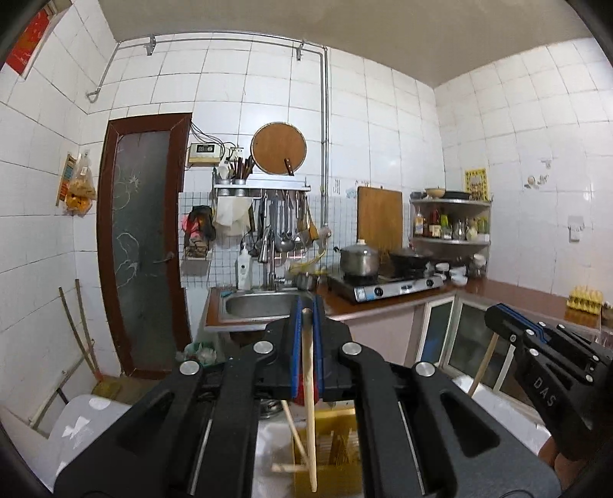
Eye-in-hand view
Between the point at x=432, y=158 and the point at x=133, y=379, which is at greater depth?
point at x=432, y=158
What distance separates the point at x=384, y=130 from the point at x=432, y=158 (feet)? Digits only.
2.0
I'd like to know how much farther the point at x=384, y=130 is than the point at x=159, y=353 from where the camera is. [feet] Digits only.
1.3
